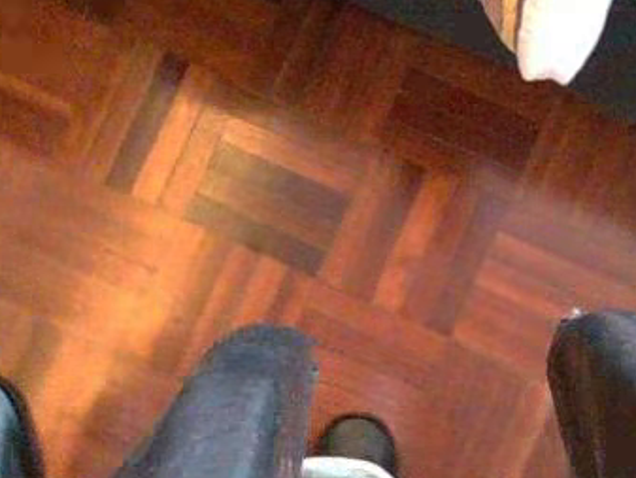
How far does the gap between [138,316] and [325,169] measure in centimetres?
21.1

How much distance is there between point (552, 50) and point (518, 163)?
0.360 metres

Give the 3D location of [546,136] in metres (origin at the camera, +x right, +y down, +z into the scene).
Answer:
(0.202, -0.090, 0.663)

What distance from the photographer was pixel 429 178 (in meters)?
0.672

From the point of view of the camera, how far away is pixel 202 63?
700 millimetres

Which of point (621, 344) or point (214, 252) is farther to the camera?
point (214, 252)

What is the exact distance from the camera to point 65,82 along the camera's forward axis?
27.87 inches

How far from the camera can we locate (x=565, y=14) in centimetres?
30.1

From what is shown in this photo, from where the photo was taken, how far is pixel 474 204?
66.2cm

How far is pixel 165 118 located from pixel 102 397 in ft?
0.835

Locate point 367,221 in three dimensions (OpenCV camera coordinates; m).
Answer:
(0.042, -0.014, 0.672)

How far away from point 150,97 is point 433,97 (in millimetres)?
253

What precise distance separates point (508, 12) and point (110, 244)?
468 mm

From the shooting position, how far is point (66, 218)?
694 millimetres

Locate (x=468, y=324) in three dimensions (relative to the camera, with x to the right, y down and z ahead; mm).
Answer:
(132, 76, 653)

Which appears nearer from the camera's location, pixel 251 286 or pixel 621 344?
pixel 621 344

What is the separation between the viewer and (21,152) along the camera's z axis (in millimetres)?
704

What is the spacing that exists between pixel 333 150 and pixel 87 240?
232 mm

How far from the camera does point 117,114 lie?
70.1 cm

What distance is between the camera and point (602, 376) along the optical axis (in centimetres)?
8.0

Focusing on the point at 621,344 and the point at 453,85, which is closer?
the point at 621,344
